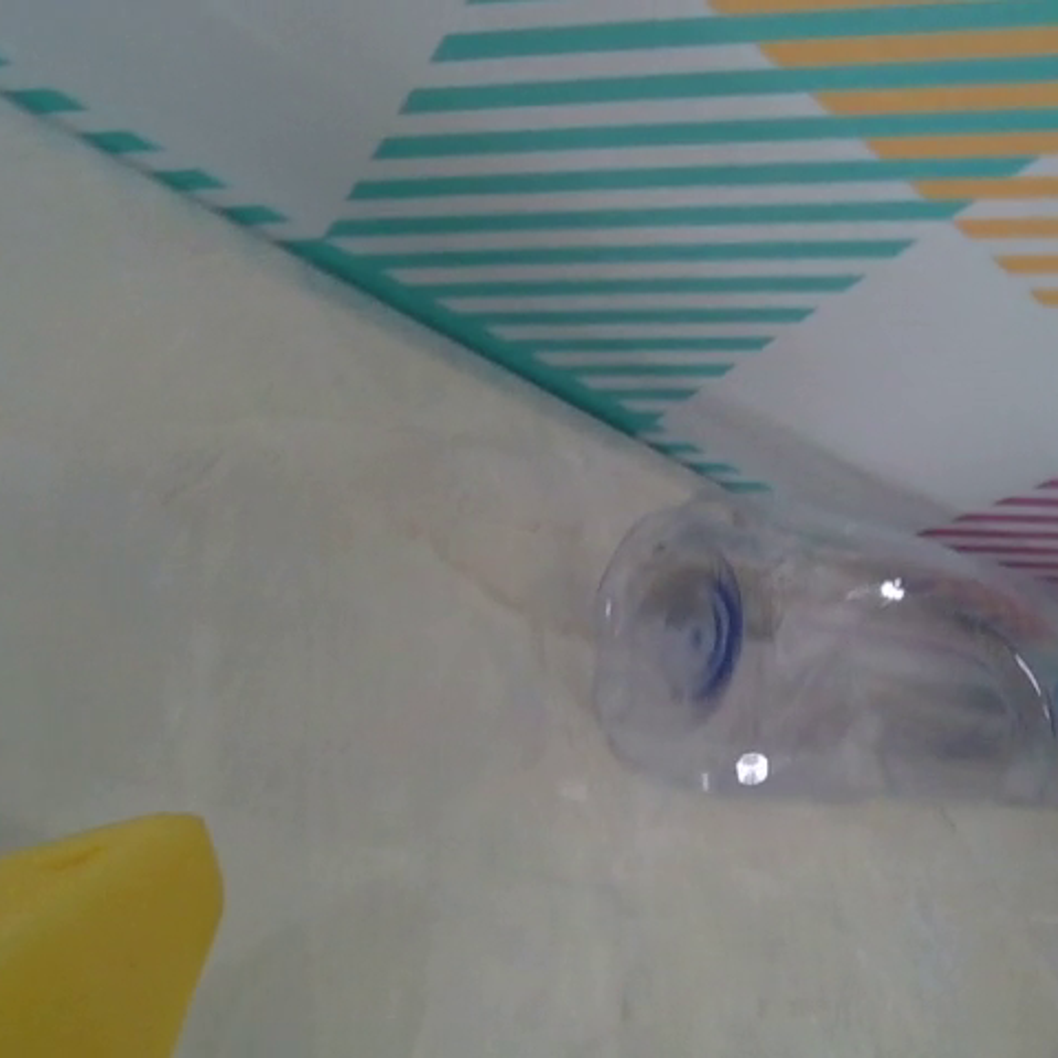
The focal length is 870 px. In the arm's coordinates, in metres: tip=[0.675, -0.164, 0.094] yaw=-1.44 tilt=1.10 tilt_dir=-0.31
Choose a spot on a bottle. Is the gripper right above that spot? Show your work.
Bottle: at (790, 651)
Going straight down, the gripper lands at: (401, 897)
Offset right in the image ≈ 0.063 m
Offset up in the image ≈ 0.046 m
Image right, in the arm's axes = (cos(yaw), sin(yaw)) = (cos(-1.44), sin(-1.44)) = (0.130, -0.991)
Image up, in the arm's axes = (-sin(yaw), cos(yaw)) = (0.991, 0.130)
Move = offset right × image right + offset up × image up = 0.063 × (0.130, -0.991) + 0.046 × (0.991, 0.130) = (0.054, -0.056) m
Goal = tip + move = (0.675, -0.164) + (0.054, -0.056) = (0.729, -0.220) m
Length of the move = √(0.054² + (-0.056)²) = 0.078 m
Lined up (within 0.02 m)? 0.078 ≥ 0.02, so no
